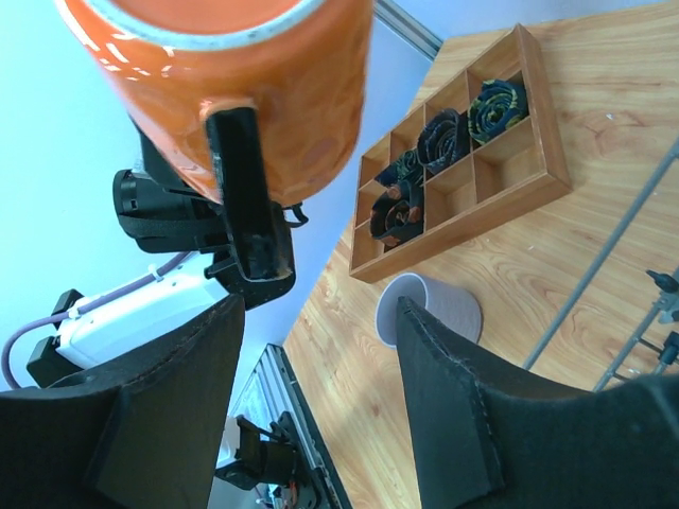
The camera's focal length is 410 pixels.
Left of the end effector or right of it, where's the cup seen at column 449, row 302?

Right.

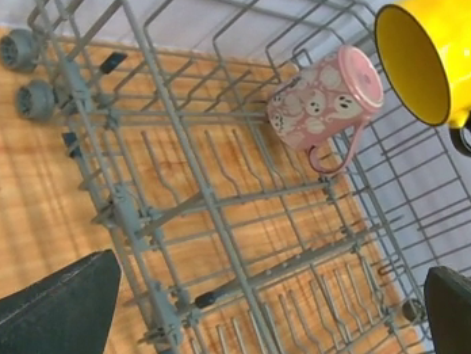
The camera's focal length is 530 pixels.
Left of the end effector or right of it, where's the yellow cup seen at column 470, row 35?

Right.

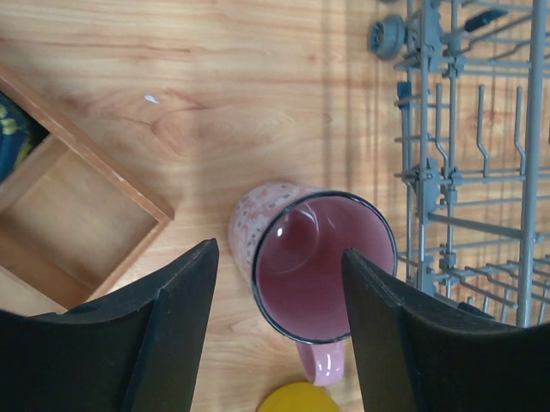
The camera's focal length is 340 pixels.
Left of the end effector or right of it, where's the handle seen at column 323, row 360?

Right.

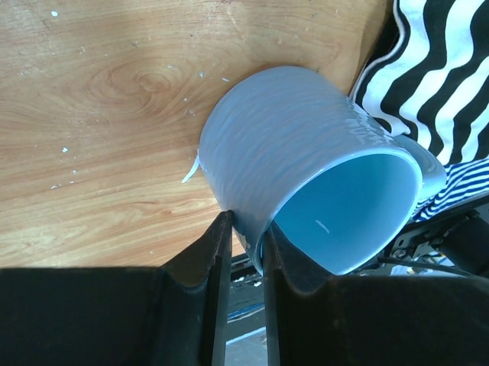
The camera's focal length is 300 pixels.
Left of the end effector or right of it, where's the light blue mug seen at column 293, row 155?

Right.

